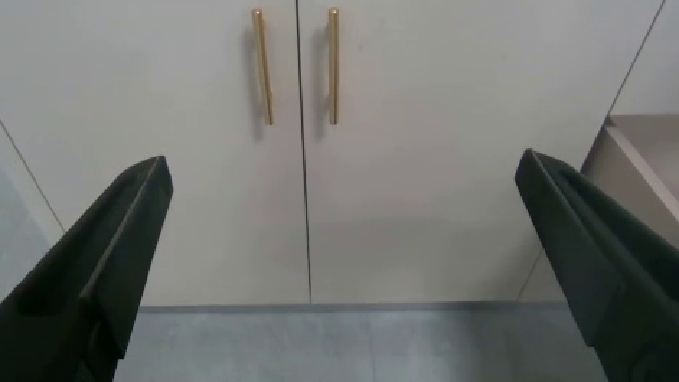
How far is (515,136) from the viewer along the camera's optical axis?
65.4 cm

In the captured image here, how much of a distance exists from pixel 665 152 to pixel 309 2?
0.58 meters

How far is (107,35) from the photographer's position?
1.689ft

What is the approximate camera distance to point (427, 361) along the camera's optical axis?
0.95 m

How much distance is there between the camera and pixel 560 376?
937 millimetres

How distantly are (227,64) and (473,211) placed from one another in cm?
44.6

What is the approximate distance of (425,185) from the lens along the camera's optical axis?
27.95 inches

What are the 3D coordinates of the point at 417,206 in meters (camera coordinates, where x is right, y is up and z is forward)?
(0.123, -0.026, 0.744)

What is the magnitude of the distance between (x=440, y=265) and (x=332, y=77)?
0.46m

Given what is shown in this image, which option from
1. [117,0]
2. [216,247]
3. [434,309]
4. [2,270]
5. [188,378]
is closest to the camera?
[117,0]

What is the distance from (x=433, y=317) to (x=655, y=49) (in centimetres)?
65.2

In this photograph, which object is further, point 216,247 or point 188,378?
point 188,378

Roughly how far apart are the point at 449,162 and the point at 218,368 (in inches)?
24.32

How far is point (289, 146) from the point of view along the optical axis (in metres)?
0.65

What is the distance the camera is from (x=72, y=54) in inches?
20.73

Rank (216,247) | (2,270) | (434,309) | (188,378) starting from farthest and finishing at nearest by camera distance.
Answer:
(434,309), (188,378), (216,247), (2,270)

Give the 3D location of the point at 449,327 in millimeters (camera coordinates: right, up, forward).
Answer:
(233, -293, 999)

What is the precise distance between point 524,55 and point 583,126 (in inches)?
6.13

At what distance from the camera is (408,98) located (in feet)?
1.98

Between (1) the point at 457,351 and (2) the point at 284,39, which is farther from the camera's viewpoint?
(1) the point at 457,351

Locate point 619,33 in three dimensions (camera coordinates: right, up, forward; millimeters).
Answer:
(330, 186, 558)

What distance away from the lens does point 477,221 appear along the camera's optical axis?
77.3cm

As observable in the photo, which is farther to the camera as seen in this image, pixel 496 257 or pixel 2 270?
pixel 496 257
